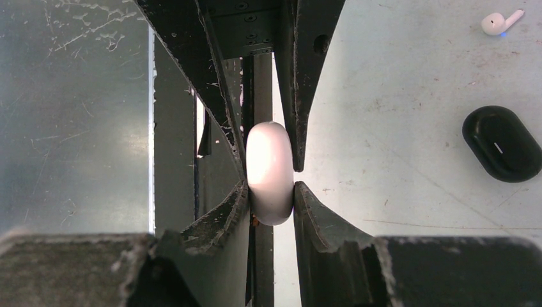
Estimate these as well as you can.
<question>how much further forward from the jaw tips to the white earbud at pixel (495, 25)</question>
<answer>14.9 centimeters</answer>
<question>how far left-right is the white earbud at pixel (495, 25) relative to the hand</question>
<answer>right: 18.9 centimeters</answer>
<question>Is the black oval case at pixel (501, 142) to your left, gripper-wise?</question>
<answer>nope</answer>
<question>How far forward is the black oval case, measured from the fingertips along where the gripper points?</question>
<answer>6.3 centimeters</answer>
